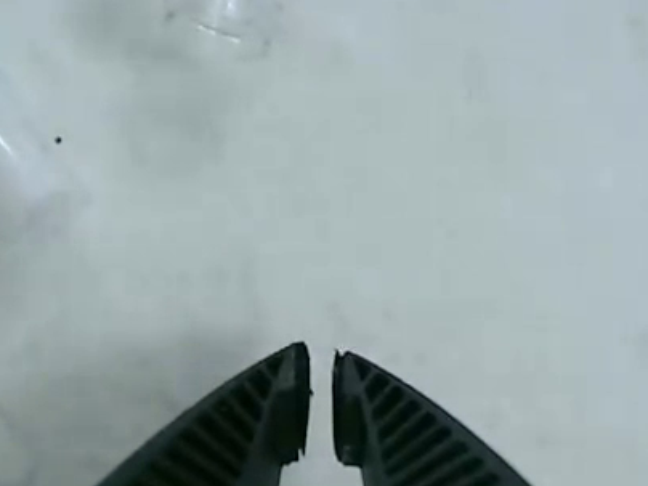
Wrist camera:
### Need depth of pixel 642,294 from the camera. Answer in metres.
approx. 0.177 m

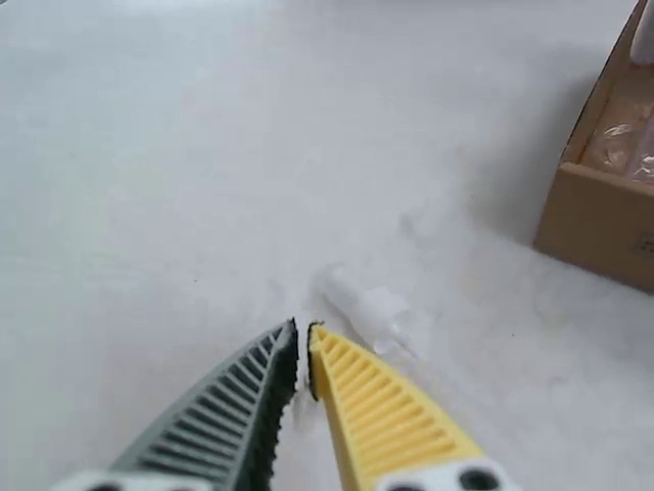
### Need depth of pixel 349,40 from the camera. Answer in metres.
approx. 0.293 m

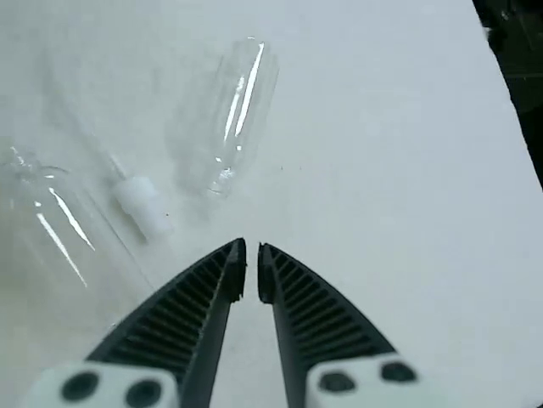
### Need depth of pixel 120,368 from the camera. Answer in metres.
approx. 0.076 m

